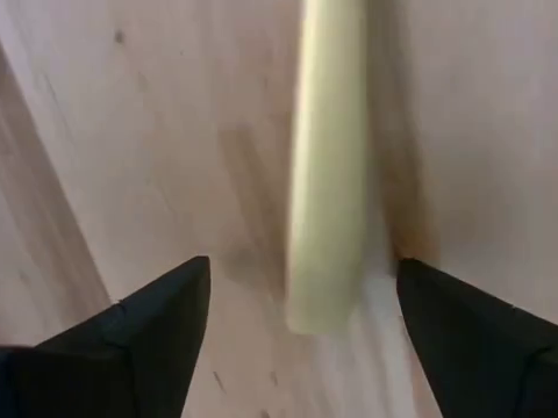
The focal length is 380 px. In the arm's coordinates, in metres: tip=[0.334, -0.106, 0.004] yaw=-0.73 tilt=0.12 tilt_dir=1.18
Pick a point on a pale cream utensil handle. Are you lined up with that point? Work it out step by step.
Pale cream utensil handle: at (331, 131)
Spot straight below the gripper: (310, 278)
Error right in the image ≈ 0.004 m
Error up in the image ≈ 0.042 m
Image right, in the arm's axes = (cos(yaw), sin(yaw)) = (cos(-0.73), sin(-0.73)) = (0.745, -0.667)
Image up, in the arm's axes = (-sin(yaw), cos(yaw)) = (0.667, 0.745)
Move = error right × image right + error up × image up = 0.004 × (0.745, -0.667) + 0.042 × (0.667, 0.745) = (0.031, 0.029) m
Goal = tip + move = (0.334, -0.106) + (0.031, 0.029) = (0.365, -0.077) m
Length of the move = √(0.031² + 0.029²) = 0.042 m
Lined up (within 0.02 m)? 0.042 ≥ 0.02, so no
